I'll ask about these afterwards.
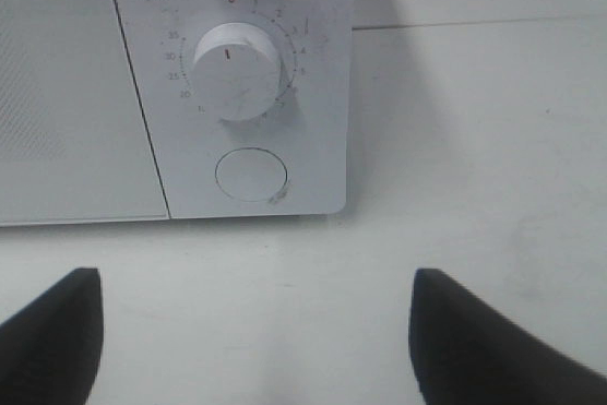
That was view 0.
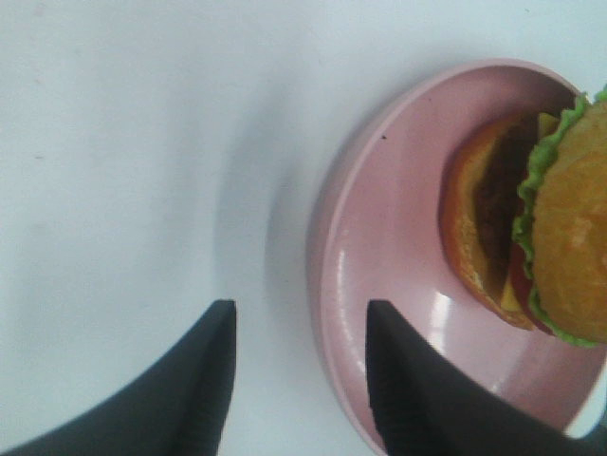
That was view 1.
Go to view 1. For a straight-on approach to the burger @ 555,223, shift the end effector 9.6 cm to the right and 0.3 cm up.
